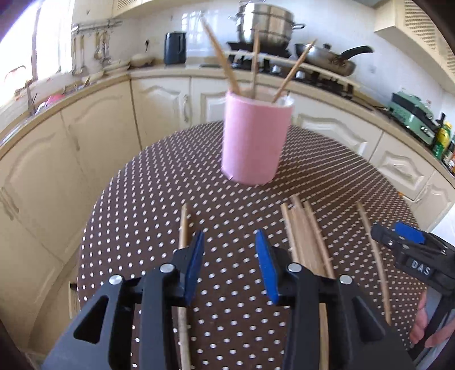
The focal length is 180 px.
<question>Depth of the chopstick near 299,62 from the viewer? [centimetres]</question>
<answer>The camera is 18.2 centimetres from the chopstick near 299,62.</answer>
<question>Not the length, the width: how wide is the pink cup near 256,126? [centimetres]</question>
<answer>The pink cup near 256,126: about 7.7 centimetres.</answer>
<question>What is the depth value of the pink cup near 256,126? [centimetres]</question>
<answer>Around 17.9 centimetres.</answer>
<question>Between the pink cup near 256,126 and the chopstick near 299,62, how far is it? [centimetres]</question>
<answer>Approximately 13.0 centimetres.</answer>
